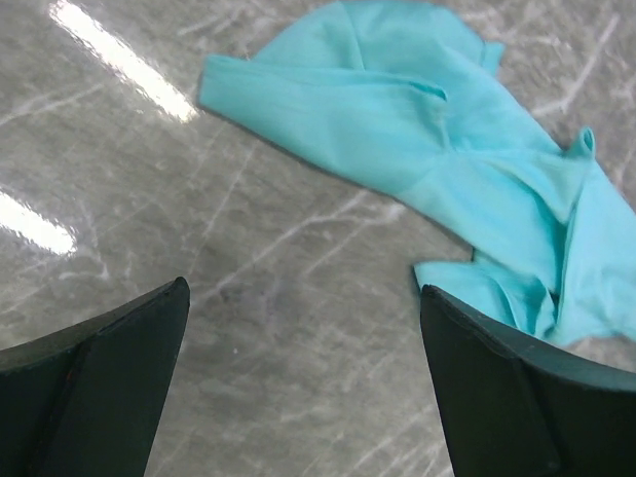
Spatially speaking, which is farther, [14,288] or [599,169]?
[599,169]

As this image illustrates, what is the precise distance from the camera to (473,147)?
284mm

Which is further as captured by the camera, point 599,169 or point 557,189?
point 599,169

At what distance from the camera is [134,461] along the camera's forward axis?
107 millimetres

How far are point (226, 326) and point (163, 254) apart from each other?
2.43 inches

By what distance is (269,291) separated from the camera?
267mm

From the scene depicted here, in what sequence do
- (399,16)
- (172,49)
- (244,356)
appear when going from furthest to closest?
(244,356), (399,16), (172,49)

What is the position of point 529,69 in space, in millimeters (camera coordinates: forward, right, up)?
(324, 172, 137)

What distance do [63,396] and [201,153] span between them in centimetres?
17.8

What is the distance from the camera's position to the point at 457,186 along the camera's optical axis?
28.6 cm

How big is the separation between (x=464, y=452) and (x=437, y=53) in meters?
0.228

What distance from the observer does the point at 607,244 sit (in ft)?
1.226

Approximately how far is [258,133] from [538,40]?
0.814 feet

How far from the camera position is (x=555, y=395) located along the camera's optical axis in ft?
0.210

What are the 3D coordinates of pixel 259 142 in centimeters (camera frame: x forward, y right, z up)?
(24.7, -3.6, 5.9)

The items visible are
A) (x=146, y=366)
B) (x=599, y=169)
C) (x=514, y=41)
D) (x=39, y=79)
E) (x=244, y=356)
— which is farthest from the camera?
(x=599, y=169)

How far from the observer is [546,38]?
325 mm

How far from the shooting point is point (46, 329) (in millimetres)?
219

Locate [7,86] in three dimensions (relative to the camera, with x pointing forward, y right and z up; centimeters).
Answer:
(19.4, -15.0, 7.3)

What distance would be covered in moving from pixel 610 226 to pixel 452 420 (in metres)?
0.362

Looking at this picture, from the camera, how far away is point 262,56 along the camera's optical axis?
0.776 feet

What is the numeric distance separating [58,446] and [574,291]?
0.396 m

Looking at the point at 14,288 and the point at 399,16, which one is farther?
the point at 399,16
